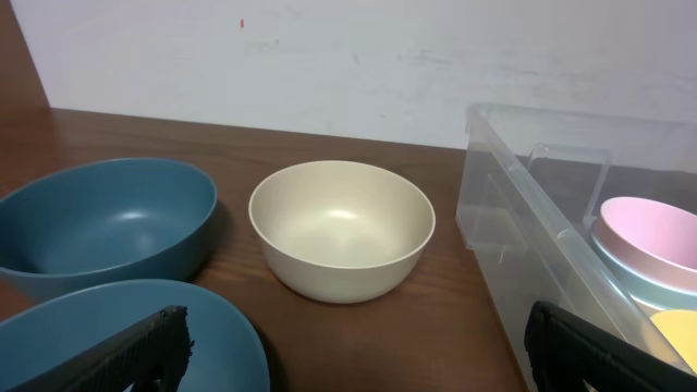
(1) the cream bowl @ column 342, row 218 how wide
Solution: 15.5 centimeters
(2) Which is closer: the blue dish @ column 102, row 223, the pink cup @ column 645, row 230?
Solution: the pink cup
